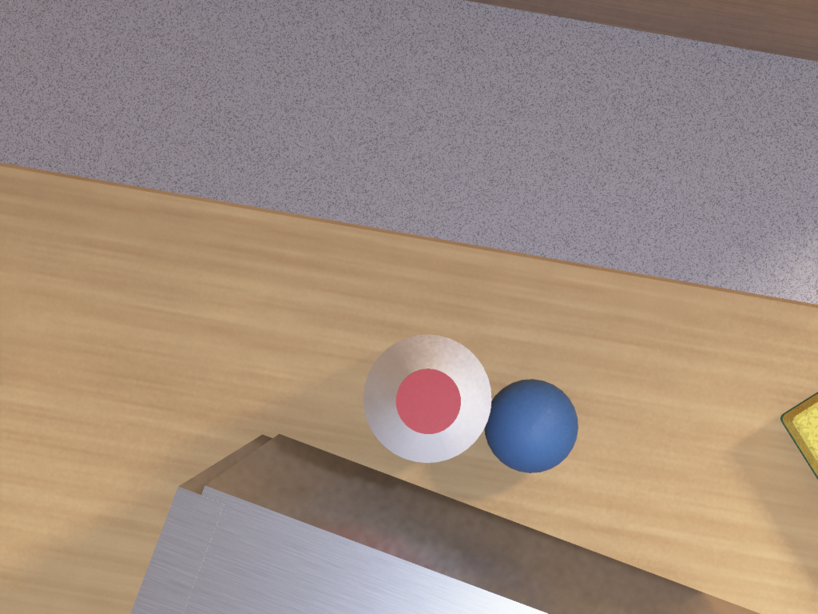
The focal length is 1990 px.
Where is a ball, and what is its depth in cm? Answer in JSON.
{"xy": [531, 426], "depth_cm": 102.9}
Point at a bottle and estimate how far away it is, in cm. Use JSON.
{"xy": [427, 398], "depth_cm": 91.6}
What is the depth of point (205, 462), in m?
1.078
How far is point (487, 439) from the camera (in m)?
1.049
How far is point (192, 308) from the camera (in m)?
1.080
